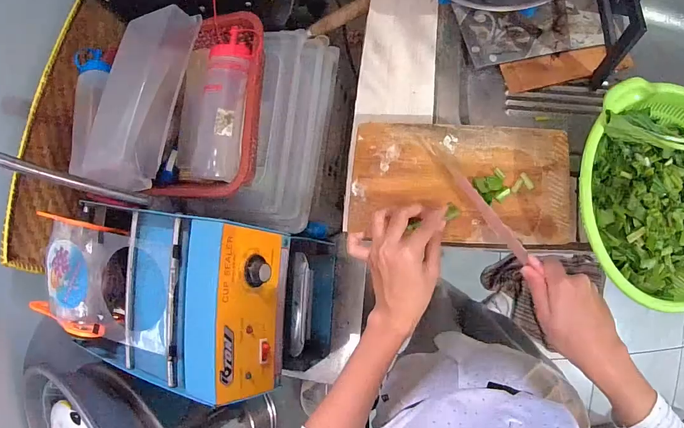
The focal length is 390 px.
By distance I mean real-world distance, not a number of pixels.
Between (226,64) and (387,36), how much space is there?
0.234m

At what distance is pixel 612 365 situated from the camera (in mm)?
262

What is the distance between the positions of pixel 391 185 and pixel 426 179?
39 mm

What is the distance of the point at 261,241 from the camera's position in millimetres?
457

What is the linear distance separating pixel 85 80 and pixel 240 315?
17.36 inches

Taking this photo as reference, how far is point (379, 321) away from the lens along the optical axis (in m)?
0.383

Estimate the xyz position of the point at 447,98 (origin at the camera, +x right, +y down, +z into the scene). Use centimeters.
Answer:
(13.9, -15.4, 49.2)

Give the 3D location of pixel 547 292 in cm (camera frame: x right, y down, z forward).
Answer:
(18.5, 7.7, 31.9)

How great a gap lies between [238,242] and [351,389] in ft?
0.640

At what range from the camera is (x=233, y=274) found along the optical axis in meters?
0.407

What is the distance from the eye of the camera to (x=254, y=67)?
0.477 meters

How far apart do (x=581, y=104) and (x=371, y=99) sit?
0.301 meters

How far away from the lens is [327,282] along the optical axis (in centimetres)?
65.8

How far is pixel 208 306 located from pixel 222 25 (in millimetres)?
381

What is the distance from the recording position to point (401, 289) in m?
0.368

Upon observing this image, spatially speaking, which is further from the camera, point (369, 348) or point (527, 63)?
point (527, 63)

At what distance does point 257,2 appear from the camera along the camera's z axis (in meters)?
0.513

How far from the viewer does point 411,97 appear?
0.501m

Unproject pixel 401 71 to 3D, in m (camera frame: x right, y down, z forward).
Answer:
(0.079, -0.198, 0.511)
